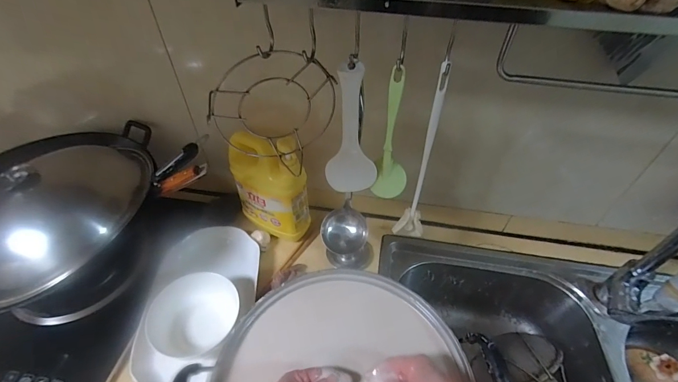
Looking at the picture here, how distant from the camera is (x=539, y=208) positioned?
2.182ft

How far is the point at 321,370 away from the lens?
1.423 ft

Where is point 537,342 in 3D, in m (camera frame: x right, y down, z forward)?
(0.370, 0.282, 0.632)

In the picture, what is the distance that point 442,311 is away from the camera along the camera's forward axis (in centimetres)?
78.8

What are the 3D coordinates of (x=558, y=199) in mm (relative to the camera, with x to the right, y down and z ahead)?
(418, 17, 646)

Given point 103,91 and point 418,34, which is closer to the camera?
point 418,34

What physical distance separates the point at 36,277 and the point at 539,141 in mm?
809

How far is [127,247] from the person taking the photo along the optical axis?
27.19 inches

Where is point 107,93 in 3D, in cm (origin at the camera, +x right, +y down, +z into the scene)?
(-47.4, -20.0, 69.4)

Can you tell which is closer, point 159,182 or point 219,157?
point 159,182

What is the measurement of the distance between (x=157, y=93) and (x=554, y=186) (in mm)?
772

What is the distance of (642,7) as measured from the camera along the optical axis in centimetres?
29.0

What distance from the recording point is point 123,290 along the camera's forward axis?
0.679 metres

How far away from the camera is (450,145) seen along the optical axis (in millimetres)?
592

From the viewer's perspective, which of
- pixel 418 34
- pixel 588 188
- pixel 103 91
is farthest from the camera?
pixel 103 91

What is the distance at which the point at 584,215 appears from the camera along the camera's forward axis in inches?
25.86

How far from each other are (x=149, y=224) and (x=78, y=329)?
218 mm

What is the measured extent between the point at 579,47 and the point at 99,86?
2.723 feet

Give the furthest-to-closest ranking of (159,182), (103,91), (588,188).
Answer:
(103,91) > (588,188) > (159,182)

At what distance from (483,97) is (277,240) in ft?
1.538

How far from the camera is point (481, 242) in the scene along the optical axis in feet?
2.301

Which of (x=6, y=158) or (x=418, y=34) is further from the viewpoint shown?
(x=6, y=158)
